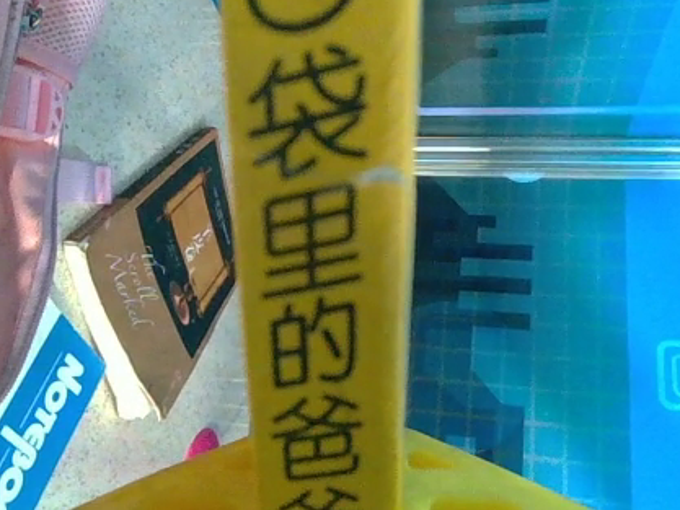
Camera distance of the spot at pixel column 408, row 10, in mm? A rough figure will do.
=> About 40 mm from the camera.
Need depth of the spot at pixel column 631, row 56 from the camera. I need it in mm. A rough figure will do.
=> The spot at pixel column 631, row 56 sits about 630 mm away.
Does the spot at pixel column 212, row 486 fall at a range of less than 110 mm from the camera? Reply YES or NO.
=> YES.
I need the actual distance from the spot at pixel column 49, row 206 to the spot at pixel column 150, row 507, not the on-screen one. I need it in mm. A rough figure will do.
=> They're about 252 mm apart.
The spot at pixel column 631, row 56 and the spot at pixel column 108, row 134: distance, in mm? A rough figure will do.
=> That's roughly 507 mm.
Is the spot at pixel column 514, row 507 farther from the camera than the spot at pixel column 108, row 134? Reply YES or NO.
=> NO.
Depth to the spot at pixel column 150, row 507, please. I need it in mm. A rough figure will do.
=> Approximately 71 mm.
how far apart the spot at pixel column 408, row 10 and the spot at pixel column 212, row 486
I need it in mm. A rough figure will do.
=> Just about 57 mm.
